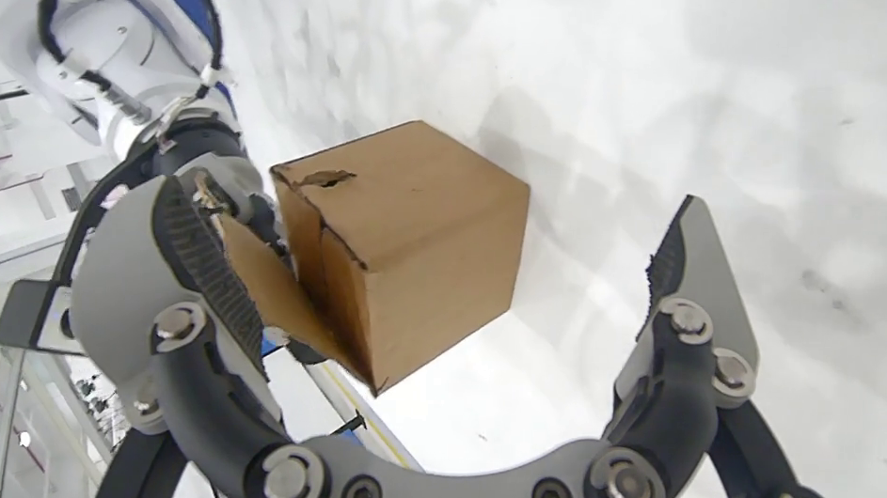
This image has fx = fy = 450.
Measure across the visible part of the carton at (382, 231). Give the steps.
True span ≈ 10.5 cm
Endpoints: (328, 150), (456, 343)
Span in the image = √((456 - 328)² + (343 - 150)²) = 232 px
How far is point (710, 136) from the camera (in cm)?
12.6
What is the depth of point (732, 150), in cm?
12.2
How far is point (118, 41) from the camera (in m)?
0.276
